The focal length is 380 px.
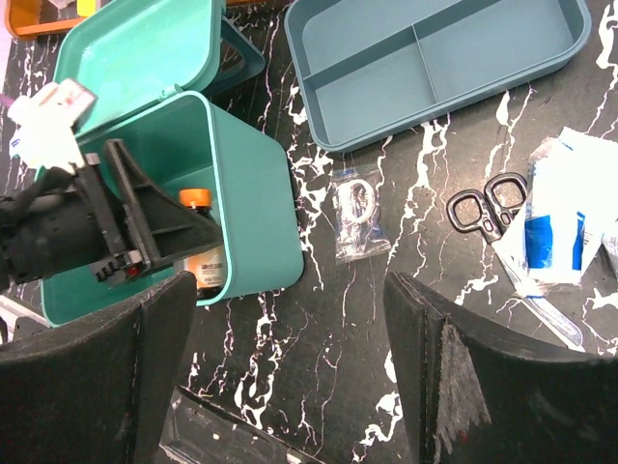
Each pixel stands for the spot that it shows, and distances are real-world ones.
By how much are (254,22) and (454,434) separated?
1.432 feet

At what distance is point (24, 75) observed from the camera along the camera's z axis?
59.7 cm

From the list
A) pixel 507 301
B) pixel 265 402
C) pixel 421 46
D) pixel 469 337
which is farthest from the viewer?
pixel 265 402

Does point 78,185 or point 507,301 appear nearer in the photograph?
point 78,185

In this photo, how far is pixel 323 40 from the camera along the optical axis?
36.9 centimetres

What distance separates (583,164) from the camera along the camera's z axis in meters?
0.25

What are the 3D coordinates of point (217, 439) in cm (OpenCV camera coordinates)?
(-9.9, 21.9, 40.6)

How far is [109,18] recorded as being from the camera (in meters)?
0.40

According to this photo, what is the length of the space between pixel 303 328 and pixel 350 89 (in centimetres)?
23.0

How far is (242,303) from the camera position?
0.40 meters

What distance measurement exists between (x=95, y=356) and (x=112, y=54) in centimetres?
42.4

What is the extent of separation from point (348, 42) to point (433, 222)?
189mm

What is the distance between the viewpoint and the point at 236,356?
15.66 inches

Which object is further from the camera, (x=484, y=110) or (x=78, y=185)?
(x=484, y=110)

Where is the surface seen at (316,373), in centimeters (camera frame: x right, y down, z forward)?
(0.6, 13.0, 35.8)

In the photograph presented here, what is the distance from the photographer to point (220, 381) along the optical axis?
405mm

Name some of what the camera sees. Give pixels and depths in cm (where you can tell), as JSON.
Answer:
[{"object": "kit", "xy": [246, 207], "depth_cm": 28.8}, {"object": "blue-teal two-compartment tray", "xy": [435, 58], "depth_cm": 32.2}, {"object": "small clear bag", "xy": [357, 207]}, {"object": "white-blue pouch", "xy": [555, 233], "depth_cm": 24.9}]

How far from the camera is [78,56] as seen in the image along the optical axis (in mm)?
419
